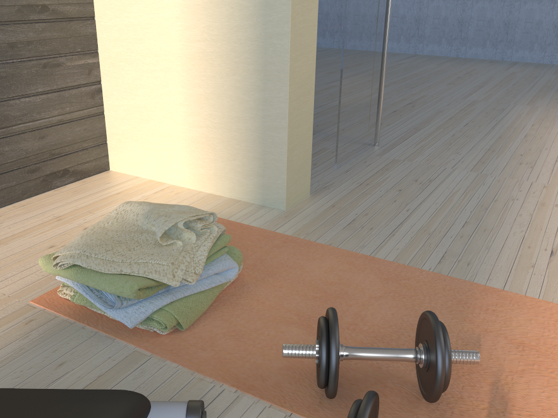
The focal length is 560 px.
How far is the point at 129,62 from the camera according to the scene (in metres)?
2.19

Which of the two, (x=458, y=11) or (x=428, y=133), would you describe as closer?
(x=428, y=133)

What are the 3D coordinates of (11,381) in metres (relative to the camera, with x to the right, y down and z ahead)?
(-0.55, 0.36, 1.14)

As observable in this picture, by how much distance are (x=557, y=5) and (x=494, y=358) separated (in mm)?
5832

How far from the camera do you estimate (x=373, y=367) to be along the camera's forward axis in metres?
1.21

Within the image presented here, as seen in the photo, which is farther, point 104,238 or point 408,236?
point 408,236

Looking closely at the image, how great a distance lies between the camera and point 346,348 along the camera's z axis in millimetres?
1101

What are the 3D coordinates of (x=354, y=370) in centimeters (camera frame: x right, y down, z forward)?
(16, 35, 120)

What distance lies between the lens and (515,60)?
6.30 meters

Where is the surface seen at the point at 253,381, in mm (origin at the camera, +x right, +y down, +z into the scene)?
(-54, 358, 1162)

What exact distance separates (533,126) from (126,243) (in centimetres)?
279

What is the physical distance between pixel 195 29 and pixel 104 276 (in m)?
1.07

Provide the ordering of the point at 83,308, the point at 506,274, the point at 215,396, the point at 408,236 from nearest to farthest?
the point at 215,396 < the point at 83,308 < the point at 506,274 < the point at 408,236

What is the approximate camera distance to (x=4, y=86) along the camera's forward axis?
193cm

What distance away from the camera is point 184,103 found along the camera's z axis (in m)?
2.12

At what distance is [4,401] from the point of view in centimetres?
83

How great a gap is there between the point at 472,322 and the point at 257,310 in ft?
1.74

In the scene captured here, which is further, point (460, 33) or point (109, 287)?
point (460, 33)

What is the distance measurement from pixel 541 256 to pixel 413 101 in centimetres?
248

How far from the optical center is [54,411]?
0.77 metres

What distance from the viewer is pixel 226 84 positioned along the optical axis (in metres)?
2.00

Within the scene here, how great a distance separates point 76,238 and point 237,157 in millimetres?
786

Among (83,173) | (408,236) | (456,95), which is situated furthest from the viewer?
(456,95)
